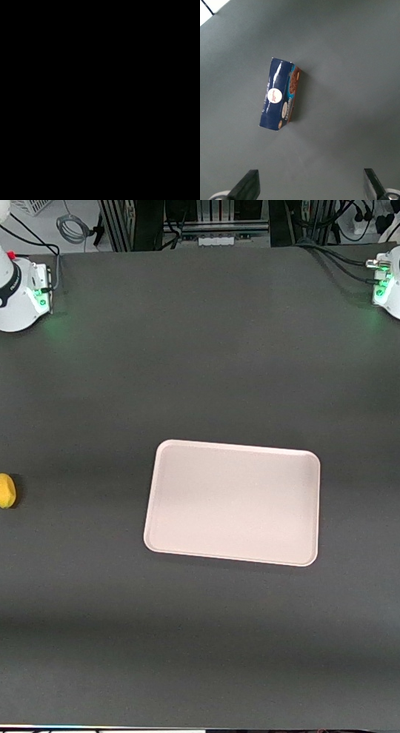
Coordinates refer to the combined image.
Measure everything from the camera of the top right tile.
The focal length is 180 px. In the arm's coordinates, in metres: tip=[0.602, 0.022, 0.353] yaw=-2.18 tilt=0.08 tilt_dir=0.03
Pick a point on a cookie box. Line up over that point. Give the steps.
Cookie box: at (280, 100)
Spot straight below the gripper: (324, 117)
Error right in the image: about -0.089 m
Error up in the image: about 0.055 m
Image right, in the arm's axes = (cos(yaw), sin(yaw)) = (cos(-2.18), sin(-2.18)) = (-0.572, -0.820)
Image up, in the arm's axes = (-sin(yaw), cos(yaw)) = (0.820, -0.572)
Move = error right * image right + error up * image up = -0.089 * (-0.572, -0.820) + 0.055 * (0.820, -0.572) = (0.096, 0.042) m
Goal = tip + move = (0.602, 0.022) + (0.096, 0.042) = (0.698, 0.064) m
Length of the move = sqrt(0.096^2 + 0.042^2) = 0.105 m
Lined up already (within 0.02 m)? 0.105 >= 0.02, so no
